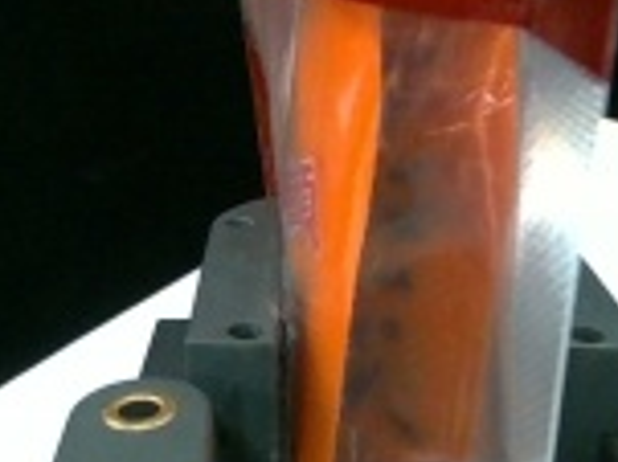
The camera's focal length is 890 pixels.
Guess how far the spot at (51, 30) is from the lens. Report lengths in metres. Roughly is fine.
1.08 metres or so.
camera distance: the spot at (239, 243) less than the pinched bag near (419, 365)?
No
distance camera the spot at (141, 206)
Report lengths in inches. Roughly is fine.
Looks like 49 inches.
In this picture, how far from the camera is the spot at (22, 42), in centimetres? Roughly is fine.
It's about 106 centimetres away.
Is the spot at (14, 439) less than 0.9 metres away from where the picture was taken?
Yes
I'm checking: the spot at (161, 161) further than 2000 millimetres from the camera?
No
